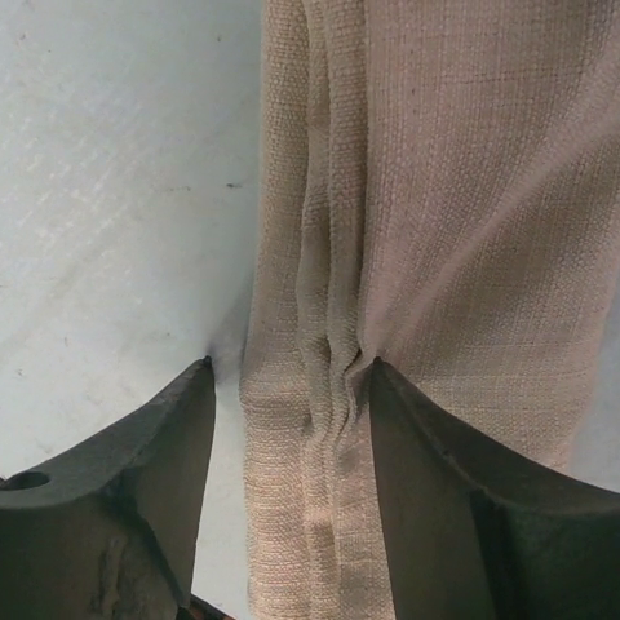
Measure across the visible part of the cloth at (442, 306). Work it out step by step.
Actual size ≈ 9.1 cm
Edge pixels: (254, 295), (604, 317)
Size in pixels = √((604 - 254)² + (317 - 295)²) = 351 px
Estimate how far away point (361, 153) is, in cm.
11.5
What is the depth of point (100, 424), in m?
0.16
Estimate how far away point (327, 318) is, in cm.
13.5
